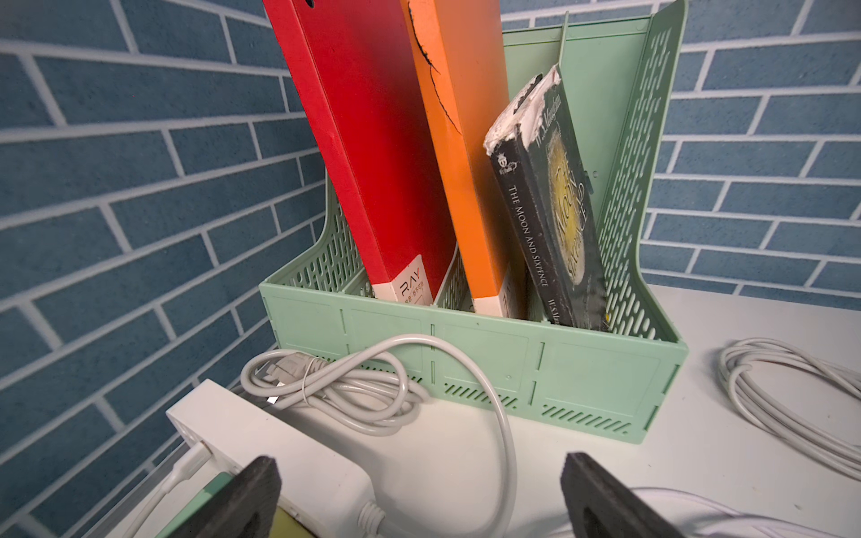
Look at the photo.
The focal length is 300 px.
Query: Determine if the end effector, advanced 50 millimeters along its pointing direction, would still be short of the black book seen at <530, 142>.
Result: Yep
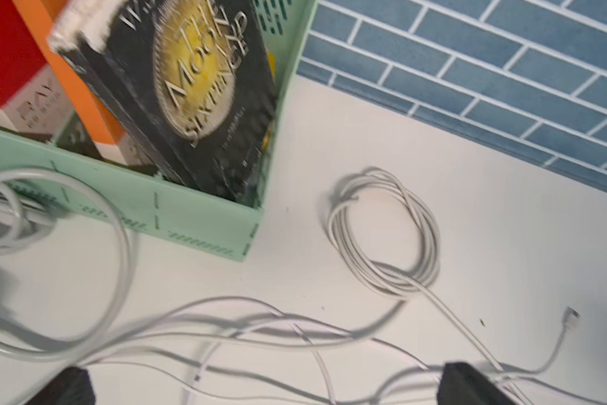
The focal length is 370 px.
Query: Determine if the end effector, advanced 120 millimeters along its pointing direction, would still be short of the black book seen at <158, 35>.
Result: Yep
